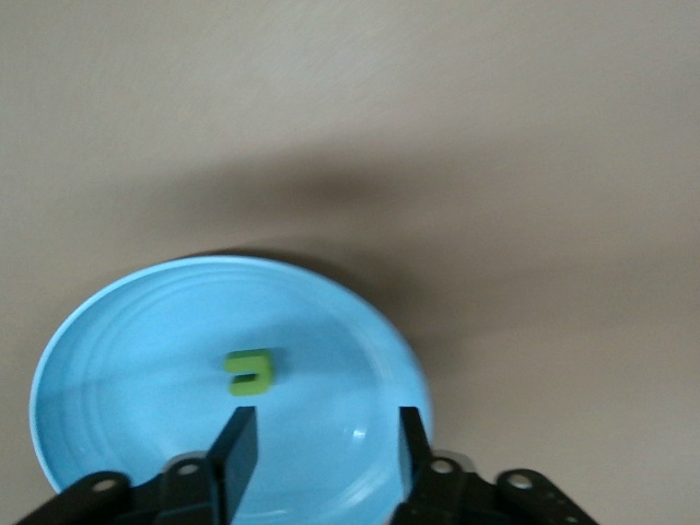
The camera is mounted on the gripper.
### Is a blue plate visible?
Yes

